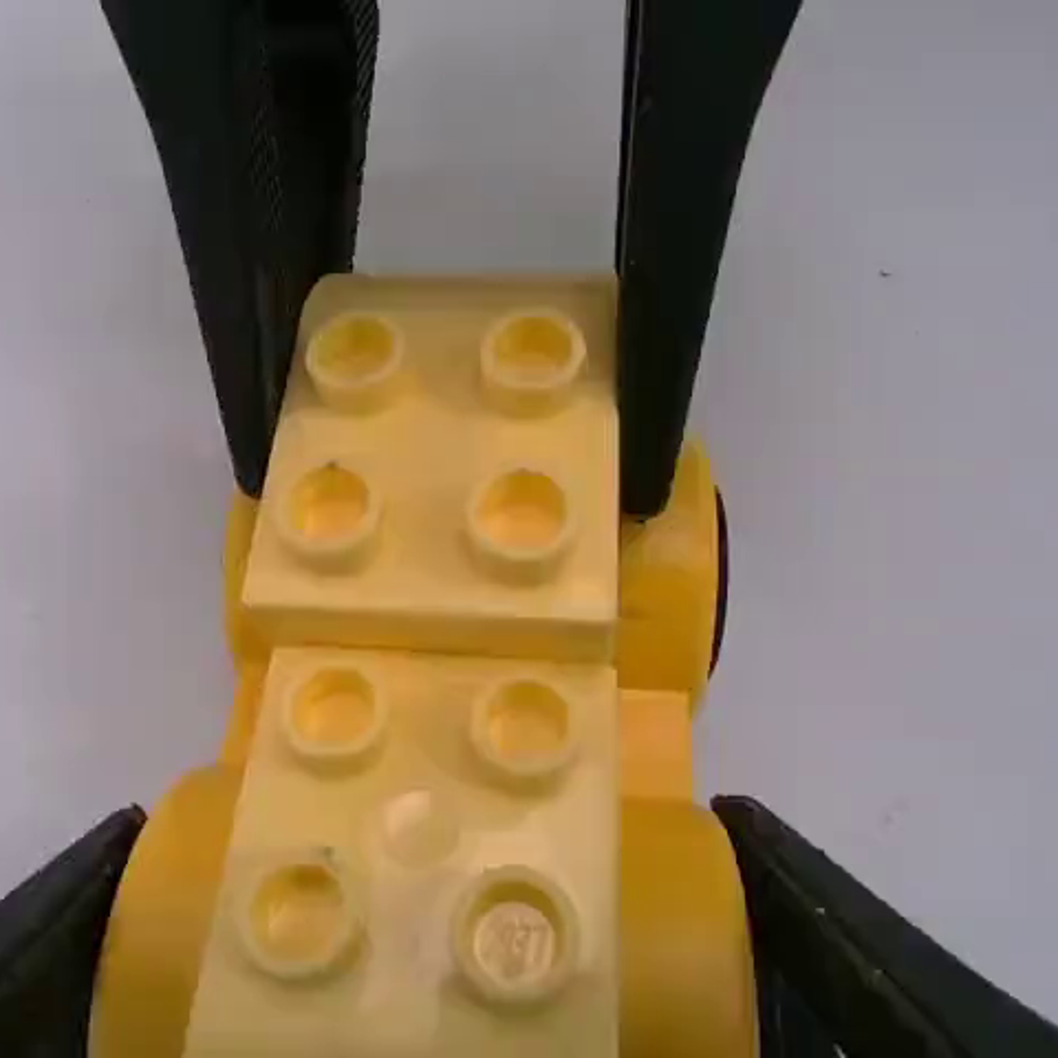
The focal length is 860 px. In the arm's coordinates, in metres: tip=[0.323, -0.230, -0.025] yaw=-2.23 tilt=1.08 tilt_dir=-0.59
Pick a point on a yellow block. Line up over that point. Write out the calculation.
Yellow block: at (417, 904)
Where the gripper would land: (433, 849)
Offset right in the picture ~ 0.003 m
Offset up in the picture ~ -0.013 m
Picture right, in the arm's axes = (cos(yaw), sin(yaw)) = (cos(-2.23), sin(-2.23)) = (-0.612, -0.790)
Picture up, in the arm's axes = (-sin(yaw), cos(yaw)) = (0.790, -0.612)
Move = offset right * picture right + offset up * picture up = 0.003 * (-0.612, -0.790) + (-0.013) * (0.790, -0.612) = (-0.012, 0.006) m
New position = tip + move = (0.323, -0.230) + (-0.012, 0.006) = (0.311, -0.224) m
Length of the move = sqrt((-0.012)**2 + 0.006**2) = 0.013 m
Lined up already (within 0.02 m)? 0.013 < 0.02, so yes
